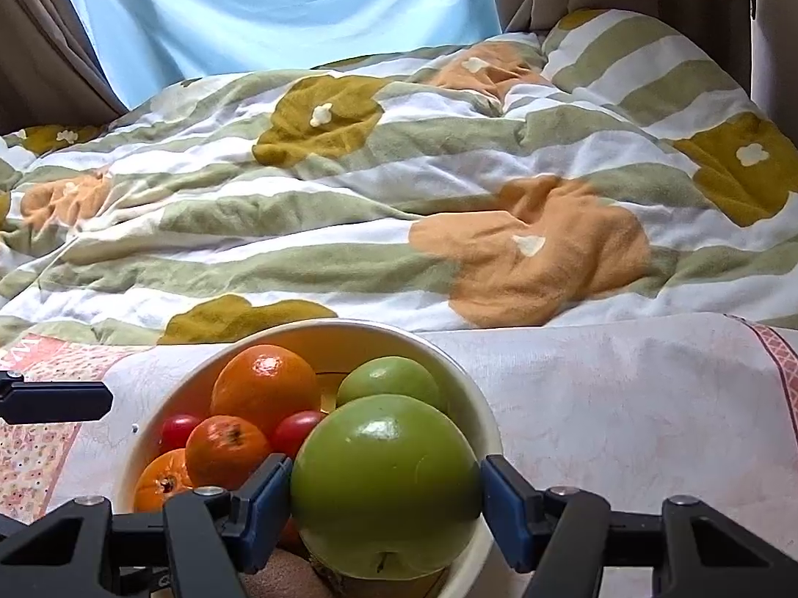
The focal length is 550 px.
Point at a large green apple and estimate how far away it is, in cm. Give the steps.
Position in the image: (384, 479)
Endpoints: (291, 487), (479, 487)
Span in pixels = 479 - 291 = 188 px
Real span: about 4.5 cm
Distance = focal length * real span / span in pixels = 550 * 4.5 / 188 = 13.2 cm
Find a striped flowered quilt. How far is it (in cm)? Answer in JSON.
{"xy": [588, 171], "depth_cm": 65.4}
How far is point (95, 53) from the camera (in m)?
1.293
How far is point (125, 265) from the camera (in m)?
0.819
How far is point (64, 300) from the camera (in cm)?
82.6
